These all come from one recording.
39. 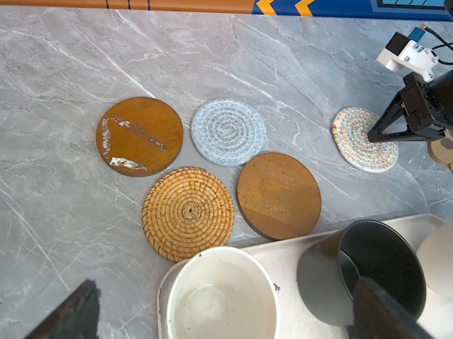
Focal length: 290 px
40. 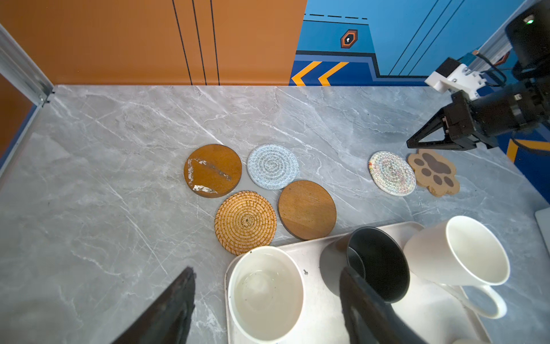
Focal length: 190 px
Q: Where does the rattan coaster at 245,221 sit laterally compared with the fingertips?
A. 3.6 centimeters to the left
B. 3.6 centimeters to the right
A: A. 3.6 centimeters to the left
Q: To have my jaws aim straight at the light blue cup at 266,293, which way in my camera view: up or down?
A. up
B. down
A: B. down
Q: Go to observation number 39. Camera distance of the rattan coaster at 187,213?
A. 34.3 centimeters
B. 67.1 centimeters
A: A. 34.3 centimeters
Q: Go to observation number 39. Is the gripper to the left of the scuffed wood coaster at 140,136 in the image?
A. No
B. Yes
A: A. No
